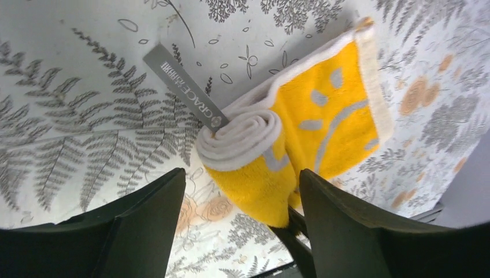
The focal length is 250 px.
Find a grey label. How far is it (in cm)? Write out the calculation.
Position in the image: (159, 59)
Endpoints: (151, 50), (221, 126)
Size in the image = √((221 - 151)² + (126 - 50)²) = 103 px
Physical size ≈ 5.8 cm
Depth = focal length × physical size / size in the image = 250 × 5.8 / 103 = 14.1 cm
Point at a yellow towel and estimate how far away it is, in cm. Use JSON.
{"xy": [312, 123], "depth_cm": 18.8}
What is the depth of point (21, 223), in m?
0.132
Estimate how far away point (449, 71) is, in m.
0.301
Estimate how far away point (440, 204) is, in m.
0.622
